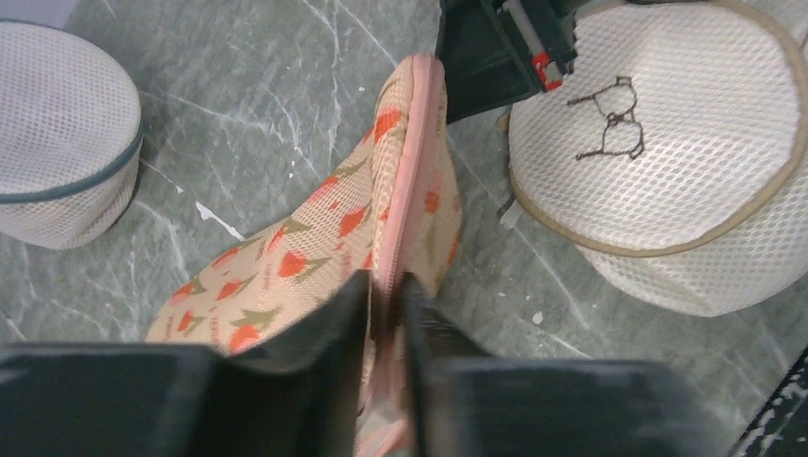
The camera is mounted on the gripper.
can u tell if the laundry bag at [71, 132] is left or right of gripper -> left
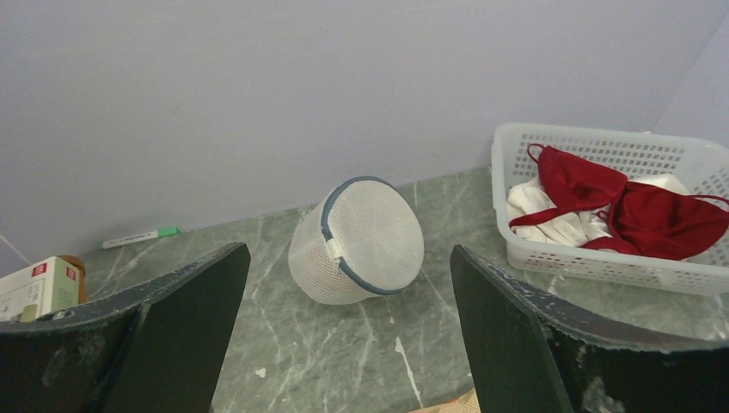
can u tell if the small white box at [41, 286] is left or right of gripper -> left
